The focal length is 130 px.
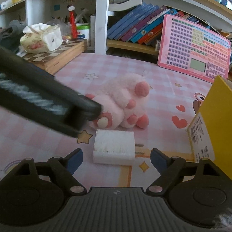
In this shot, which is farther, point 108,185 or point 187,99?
point 187,99

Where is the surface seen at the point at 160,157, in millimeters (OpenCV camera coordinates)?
(36, 34, 101)

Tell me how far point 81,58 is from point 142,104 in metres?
0.336

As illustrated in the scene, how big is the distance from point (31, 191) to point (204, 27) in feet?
2.012

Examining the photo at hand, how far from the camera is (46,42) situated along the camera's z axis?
0.988 feet

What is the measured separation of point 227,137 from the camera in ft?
0.363

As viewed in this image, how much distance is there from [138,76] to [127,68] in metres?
0.222

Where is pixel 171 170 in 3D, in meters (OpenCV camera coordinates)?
(0.033, 0.033, 0.071)

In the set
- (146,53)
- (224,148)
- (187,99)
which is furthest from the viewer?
(146,53)

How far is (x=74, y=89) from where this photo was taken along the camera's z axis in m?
0.283

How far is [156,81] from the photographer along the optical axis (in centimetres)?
34.3

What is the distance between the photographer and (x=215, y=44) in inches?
13.99

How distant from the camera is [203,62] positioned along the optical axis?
392mm

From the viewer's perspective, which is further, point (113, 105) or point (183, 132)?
point (183, 132)

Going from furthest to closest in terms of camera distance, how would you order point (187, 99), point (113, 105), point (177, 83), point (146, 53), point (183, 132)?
point (146, 53)
point (177, 83)
point (187, 99)
point (183, 132)
point (113, 105)

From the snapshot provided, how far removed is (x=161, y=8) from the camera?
36.8cm

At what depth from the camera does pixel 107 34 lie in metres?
0.482

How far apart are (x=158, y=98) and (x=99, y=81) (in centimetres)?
14.4

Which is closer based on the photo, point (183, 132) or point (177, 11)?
point (183, 132)

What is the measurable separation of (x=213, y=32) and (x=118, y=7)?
37.8cm

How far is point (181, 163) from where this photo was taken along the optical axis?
3.17 inches

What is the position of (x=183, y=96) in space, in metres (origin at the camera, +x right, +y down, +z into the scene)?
(0.174, -0.052, 0.309)

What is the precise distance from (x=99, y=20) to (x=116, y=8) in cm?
8.3
